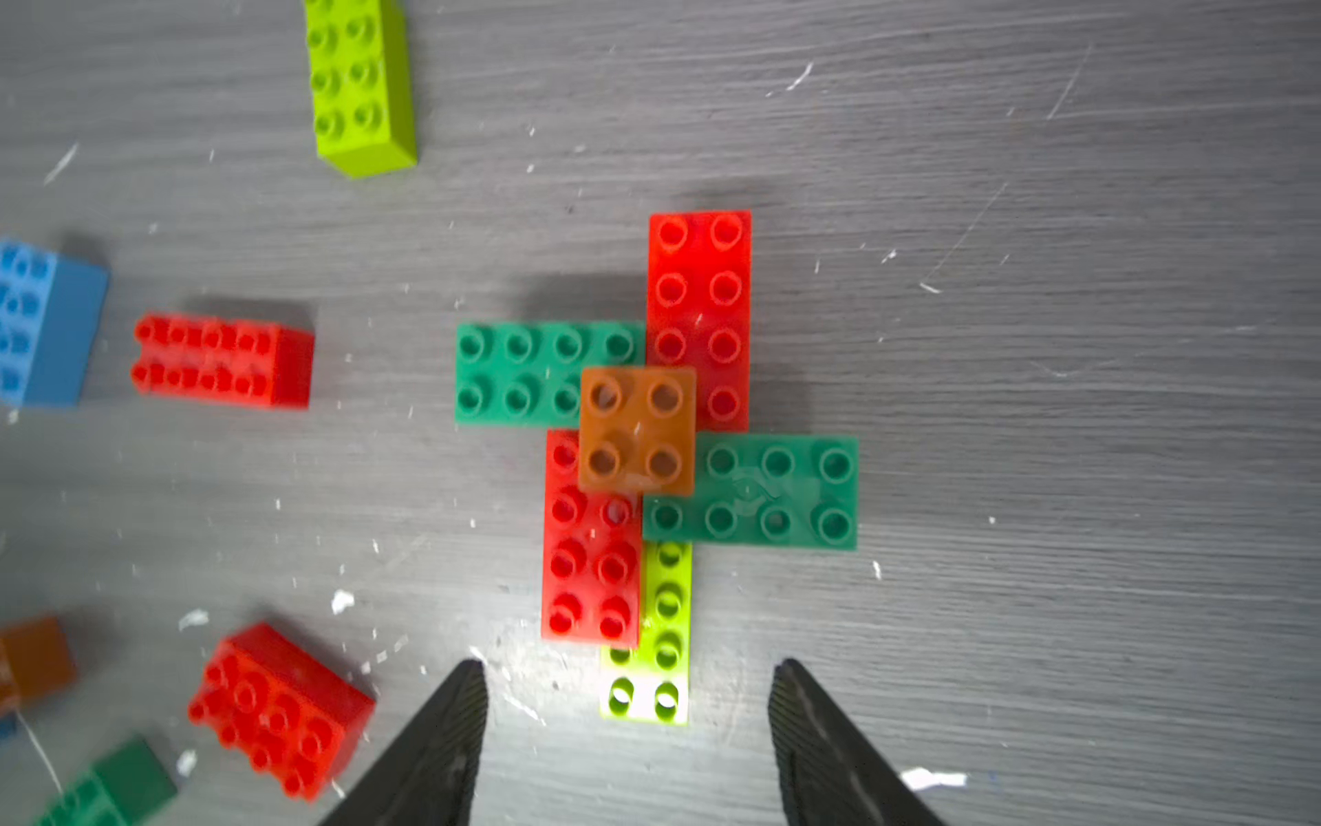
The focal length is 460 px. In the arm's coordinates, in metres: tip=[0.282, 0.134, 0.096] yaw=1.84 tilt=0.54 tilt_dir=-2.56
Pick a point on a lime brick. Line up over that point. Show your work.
Lime brick: at (669, 614)
Where the gripper would land: (672, 586)
Error right in the image: about 0.000 m
Error up in the image: about -0.009 m
Image right, in the arm's axes = (cos(yaw), sin(yaw)) = (cos(1.84), sin(1.84)) = (-0.266, 0.964)
Image up, in the arm's axes = (-sin(yaw), cos(yaw)) = (-0.964, -0.266)
Move = error right * image right + error up * image up = 0.000 * (-0.266, 0.964) + (-0.009) * (-0.964, -0.266) = (0.009, 0.002) m
Target = tip + move = (0.282, 0.134) + (0.009, 0.002) = (0.291, 0.136) m
Length of the move = sqrt(0.009^2 + 0.002^2) = 0.009 m
Already lined up (within 0.02 m)? 0.009 < 0.02, so yes
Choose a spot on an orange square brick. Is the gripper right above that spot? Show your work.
Orange square brick: at (636, 429)
Where the gripper would land: (672, 586)
Error right in the image: about -0.006 m
Error up in the image: about 0.048 m
Image right, in the arm's axes = (cos(yaw), sin(yaw)) = (cos(1.84), sin(1.84)) = (-0.266, 0.964)
Image up, in the arm's axes = (-sin(yaw), cos(yaw)) = (-0.964, -0.266)
Move = error right * image right + error up * image up = -0.006 * (-0.266, 0.964) + 0.048 * (-0.964, -0.266) = (-0.045, -0.019) m
Target = tip + move = (0.282, 0.134) + (-0.045, -0.019) = (0.237, 0.115) m
Length of the move = sqrt((-0.045)^2 + (-0.019)^2) = 0.049 m
Lined up (within 0.02 m)? 0.049 >= 0.02, so no
